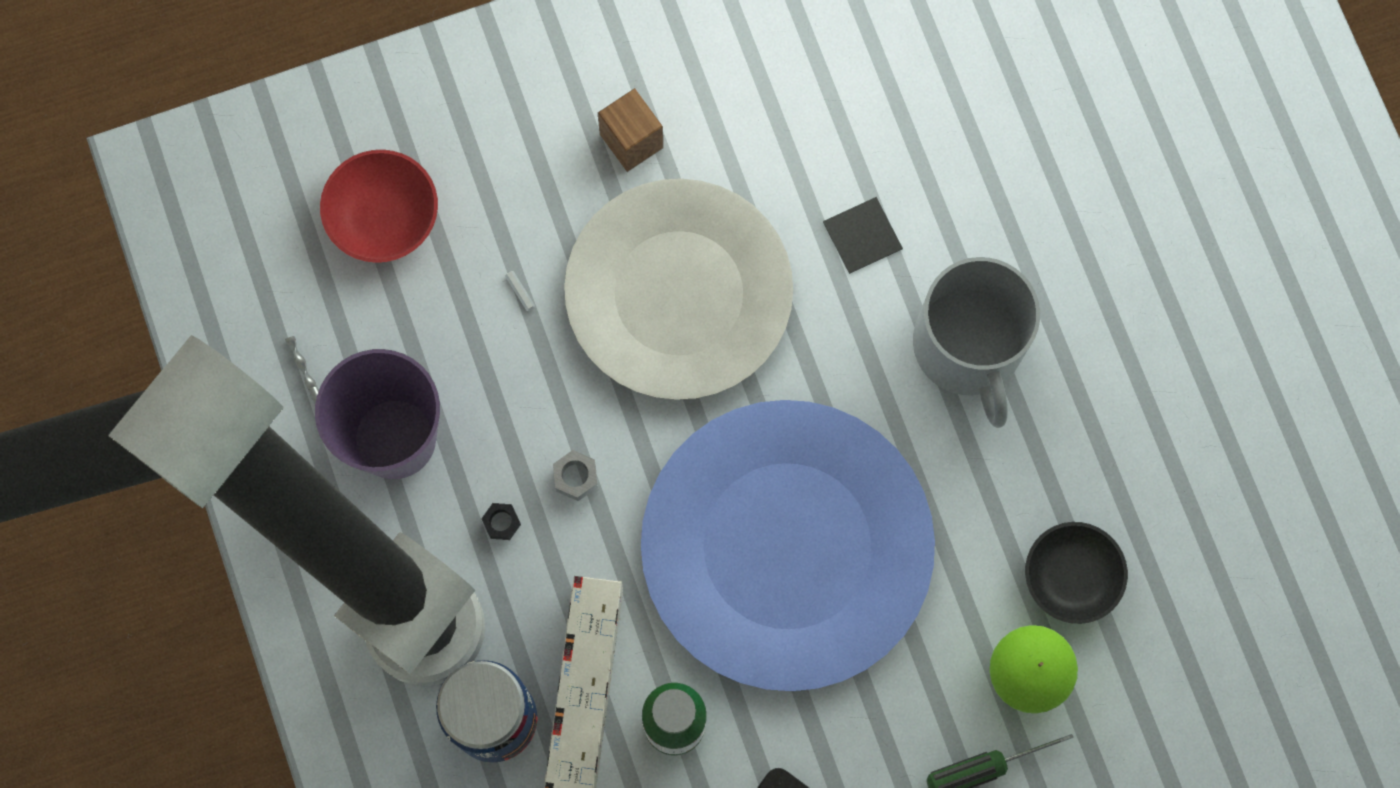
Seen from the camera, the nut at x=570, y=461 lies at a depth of 6 feet.
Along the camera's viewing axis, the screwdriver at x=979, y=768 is 6 feet out.
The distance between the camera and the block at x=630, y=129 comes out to 6 feet.
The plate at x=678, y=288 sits 6 feet from the camera.
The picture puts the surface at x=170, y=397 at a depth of 4 feet.
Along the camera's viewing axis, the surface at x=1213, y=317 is 6 feet out.
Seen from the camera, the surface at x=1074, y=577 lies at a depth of 6 feet.
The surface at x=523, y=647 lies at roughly 6 feet from the camera.
